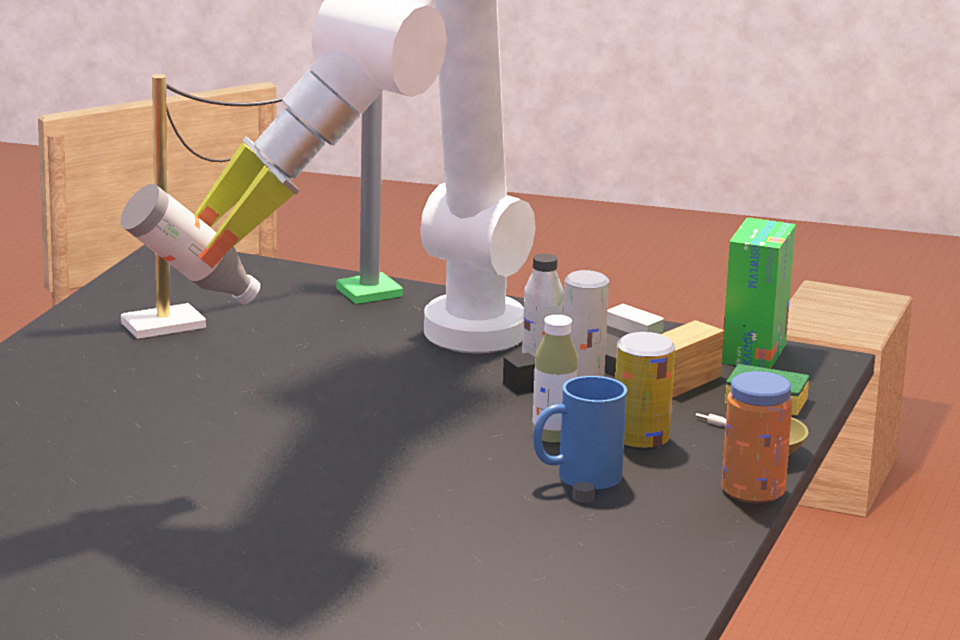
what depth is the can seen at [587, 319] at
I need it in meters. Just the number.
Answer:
3.03
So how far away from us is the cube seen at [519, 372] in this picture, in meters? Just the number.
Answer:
3.04
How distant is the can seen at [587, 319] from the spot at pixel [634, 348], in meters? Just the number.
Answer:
0.17
